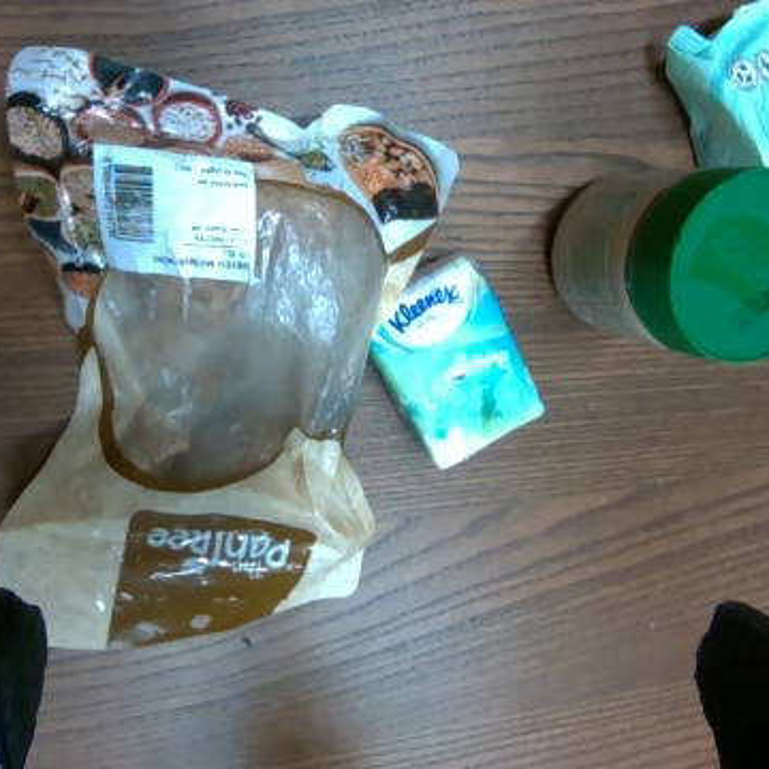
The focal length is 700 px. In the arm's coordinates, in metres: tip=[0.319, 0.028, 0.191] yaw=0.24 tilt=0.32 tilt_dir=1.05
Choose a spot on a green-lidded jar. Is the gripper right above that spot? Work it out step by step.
Green-lidded jar: at (693, 248)
Where the gripper would land: (264, 379)
Offset right in the image ≈ 0.137 m
Offset up in the image ≈ 0.049 m
Image right, in the arm's axes = (cos(yaw), sin(yaw)) = (cos(0.24), sin(0.24)) = (0.971, 0.238)
Image up, in the arm's axes = (-sin(yaw), cos(yaw)) = (-0.238, 0.971)
Move = offset right × image right + offset up × image up = 0.137 × (0.971, 0.238) + 0.049 × (-0.238, 0.971) = (0.121, 0.080) m
Target = tip + move = (0.319, 0.028) + (0.121, 0.080) = (0.440, 0.108) m
Length of the move = √(0.121² + 0.080²) = 0.145 m
Lined up (within 0.02 m)? 0.145 ≥ 0.02, so no
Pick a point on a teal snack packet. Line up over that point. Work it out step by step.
Teal snack packet: at (750, 75)
Where the gripper would land: (264, 379)
Offset right in the image ≈ 0.197 m
Offset up in the image ≈ 0.116 m
Image right, in the arm's axes = (cos(yaw), sin(yaw)) = (cos(0.24), sin(0.24)) = (0.971, 0.238)
Image up, in the arm's axes = (-sin(yaw), cos(yaw)) = (-0.238, 0.971)
Move = offset right × image right + offset up × image up = 0.197 × (0.971, 0.238) + 0.116 × (-0.238, 0.971) = (0.164, 0.160) m
Target = tip + move = (0.319, 0.028) + (0.164, 0.160) = (0.483, 0.188) m
Length of the move = √(0.164² + 0.160²) = 0.229 m
Lined up before the move (within 0.02 m)? 0.229 ≥ 0.02, so no
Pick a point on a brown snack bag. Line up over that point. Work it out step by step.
Brown snack bag: at (231, 223)
Where the gripper would land: (264, 379)
Offset right in the image ≈ -0.010 m
Offset up in the image ≈ 0.055 m
Image right, in the arm's axes = (cos(yaw), sin(yaw)) = (cos(0.24), sin(0.24)) = (0.971, 0.238)
Image up, in the arm's axes = (-sin(yaw), cos(yaw)) = (-0.238, 0.971)
Move = offset right × image right + offset up × image up = -0.010 × (0.971, 0.238) + 0.055 × (-0.238, 0.971) = (-0.023, 0.051) m
Target = tip + move = (0.319, 0.028) + (-0.023, 0.051) = (0.296, 0.079) m
Length of the move = √((-0.023)² + 0.051²) = 0.056 m
Lined up before the move (within 0.02 m)? 0.056 ≥ 0.02, so no
